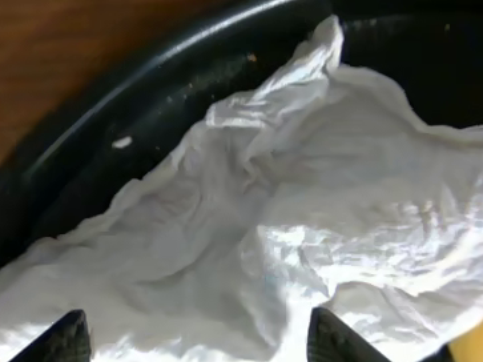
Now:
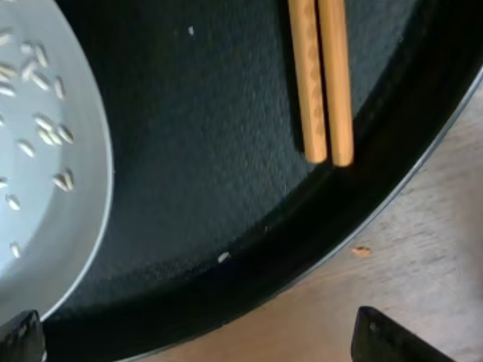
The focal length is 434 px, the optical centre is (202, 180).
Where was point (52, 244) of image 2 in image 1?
out of view
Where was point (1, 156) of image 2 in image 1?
out of view
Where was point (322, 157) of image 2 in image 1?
out of view
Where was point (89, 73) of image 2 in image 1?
out of view
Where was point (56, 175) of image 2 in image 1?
out of view
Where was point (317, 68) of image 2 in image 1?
out of view
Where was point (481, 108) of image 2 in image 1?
out of view
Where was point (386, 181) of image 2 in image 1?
out of view
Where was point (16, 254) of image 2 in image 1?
out of view
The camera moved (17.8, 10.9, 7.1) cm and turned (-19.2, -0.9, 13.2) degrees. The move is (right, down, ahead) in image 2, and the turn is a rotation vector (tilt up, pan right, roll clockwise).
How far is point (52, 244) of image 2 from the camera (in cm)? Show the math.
In image 1: out of view, so can't triangulate
Depth ≈ 17.4 cm
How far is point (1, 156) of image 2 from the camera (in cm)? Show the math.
In image 1: out of view, so can't triangulate
Depth ≈ 15.4 cm
